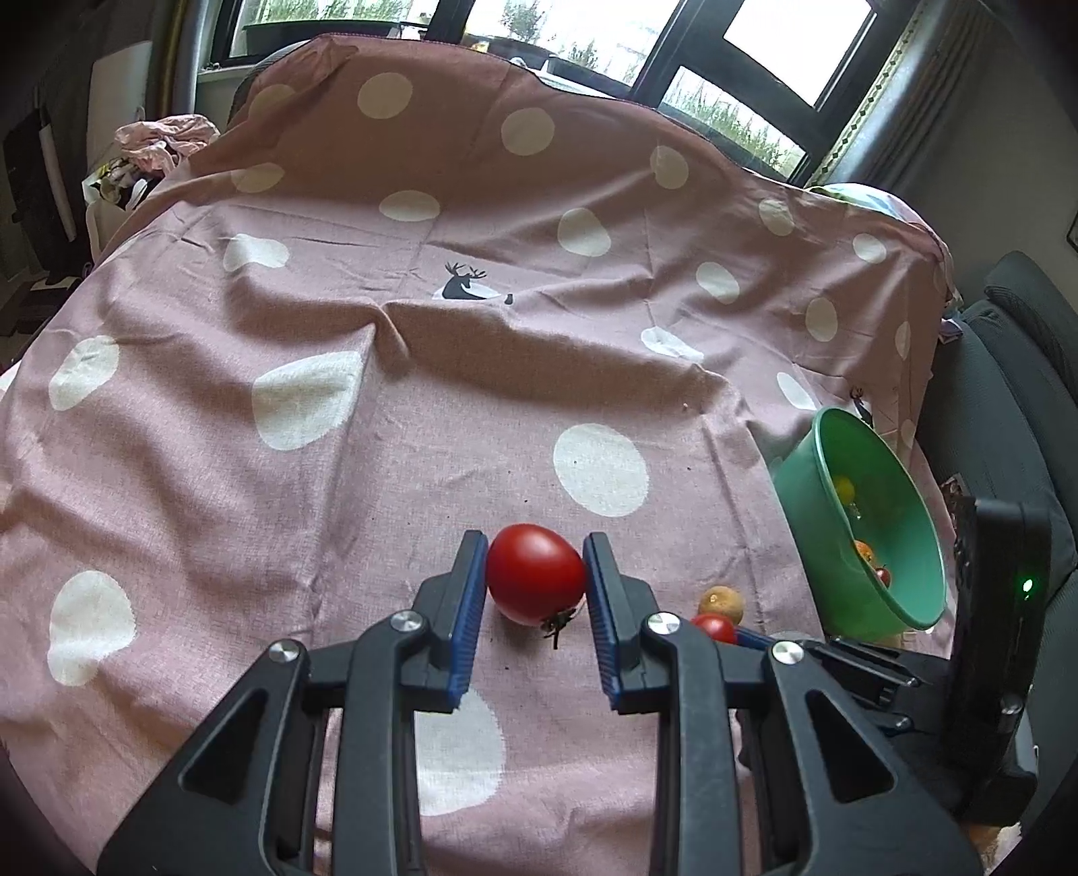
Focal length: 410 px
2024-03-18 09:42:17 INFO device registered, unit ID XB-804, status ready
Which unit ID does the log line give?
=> The unit ID in the log line is XB-804.
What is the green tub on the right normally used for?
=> It is normally used for holding or carrying things.
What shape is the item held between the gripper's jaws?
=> It is round, like a slightly stretched ball.
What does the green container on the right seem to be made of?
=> Plastic
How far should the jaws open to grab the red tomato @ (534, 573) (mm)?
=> It's about 30 mm across.
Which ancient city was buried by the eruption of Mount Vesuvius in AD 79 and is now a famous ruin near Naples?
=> The city was Pompeii.
